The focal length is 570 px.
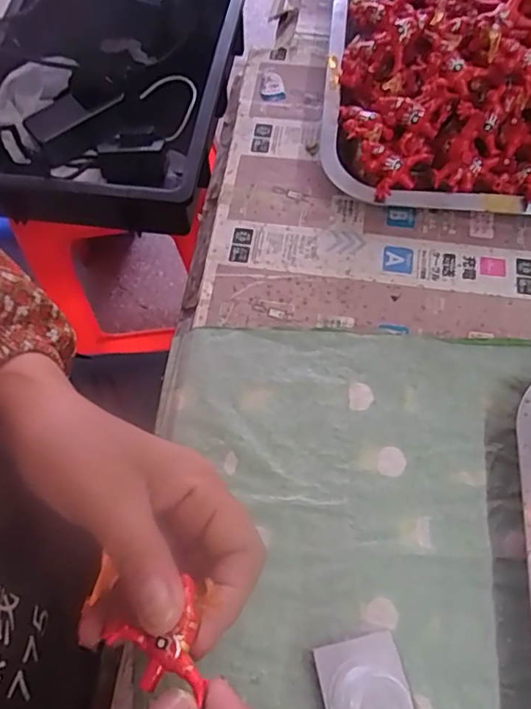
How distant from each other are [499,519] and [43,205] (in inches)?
24.82

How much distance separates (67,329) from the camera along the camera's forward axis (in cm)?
35.1

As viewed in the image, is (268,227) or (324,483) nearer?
(324,483)

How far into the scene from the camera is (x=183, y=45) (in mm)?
778

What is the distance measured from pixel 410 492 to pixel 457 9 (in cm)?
32.1

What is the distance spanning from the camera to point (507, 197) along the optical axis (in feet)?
1.20

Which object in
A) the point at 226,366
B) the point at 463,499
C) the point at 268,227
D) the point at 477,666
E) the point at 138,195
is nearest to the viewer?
the point at 477,666

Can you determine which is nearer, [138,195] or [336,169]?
[336,169]

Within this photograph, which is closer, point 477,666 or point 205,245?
point 477,666

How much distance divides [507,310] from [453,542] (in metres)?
0.15

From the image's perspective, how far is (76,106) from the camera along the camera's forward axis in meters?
0.76

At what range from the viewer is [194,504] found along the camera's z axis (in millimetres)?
253

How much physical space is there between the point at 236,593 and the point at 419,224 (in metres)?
0.27

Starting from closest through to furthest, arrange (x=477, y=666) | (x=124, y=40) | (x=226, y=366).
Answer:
1. (x=477, y=666)
2. (x=226, y=366)
3. (x=124, y=40)

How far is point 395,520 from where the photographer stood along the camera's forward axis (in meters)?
0.31

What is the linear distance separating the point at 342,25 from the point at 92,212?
0.38 metres

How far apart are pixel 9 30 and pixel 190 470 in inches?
29.08

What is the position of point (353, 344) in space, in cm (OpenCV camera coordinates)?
(5.6, -0.5, 35.4)

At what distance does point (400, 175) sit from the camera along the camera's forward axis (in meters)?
0.37

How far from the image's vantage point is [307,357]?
35.1cm

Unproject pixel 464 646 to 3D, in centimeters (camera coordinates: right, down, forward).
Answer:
(10.2, 14.9, 28.2)

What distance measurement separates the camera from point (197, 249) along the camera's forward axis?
407 millimetres

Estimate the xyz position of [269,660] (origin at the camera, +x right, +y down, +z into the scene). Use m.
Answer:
(0.002, 0.156, 0.283)
